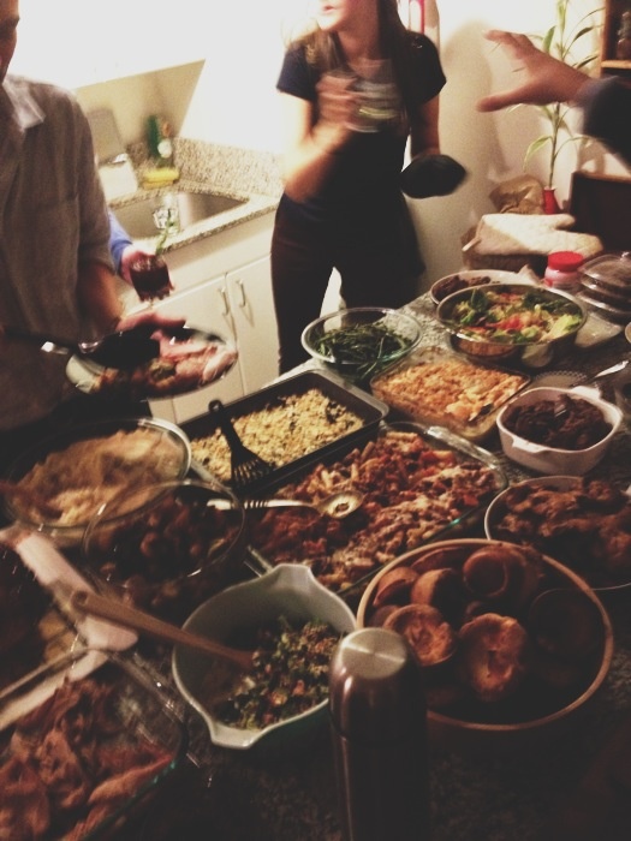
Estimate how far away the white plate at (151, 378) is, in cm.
143.2
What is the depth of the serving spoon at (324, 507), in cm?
127.3
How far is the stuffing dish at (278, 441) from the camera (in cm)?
153.0
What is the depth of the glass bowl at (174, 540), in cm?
106.2
